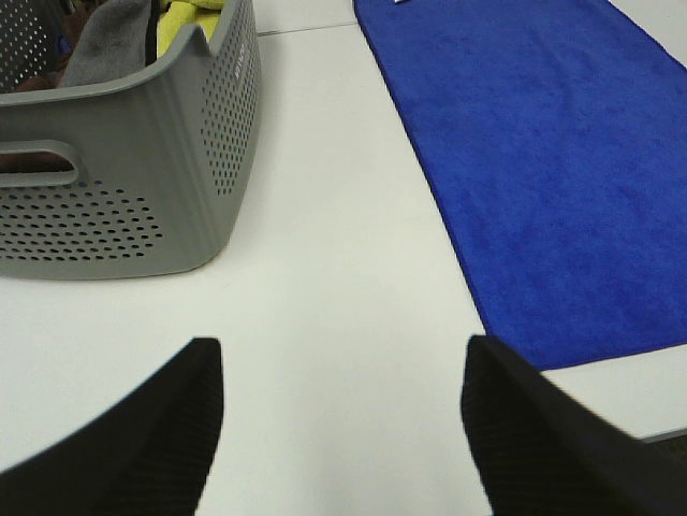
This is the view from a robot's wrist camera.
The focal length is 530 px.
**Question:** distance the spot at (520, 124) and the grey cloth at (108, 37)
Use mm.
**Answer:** 531 mm

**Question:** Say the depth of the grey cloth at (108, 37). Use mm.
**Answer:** 700 mm

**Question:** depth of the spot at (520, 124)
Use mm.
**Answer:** 557 mm

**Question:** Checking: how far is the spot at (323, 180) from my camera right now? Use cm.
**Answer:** 52.3 cm

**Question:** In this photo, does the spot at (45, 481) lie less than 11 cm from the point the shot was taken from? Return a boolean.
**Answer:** True

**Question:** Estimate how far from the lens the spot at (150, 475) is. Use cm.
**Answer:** 7.9 cm

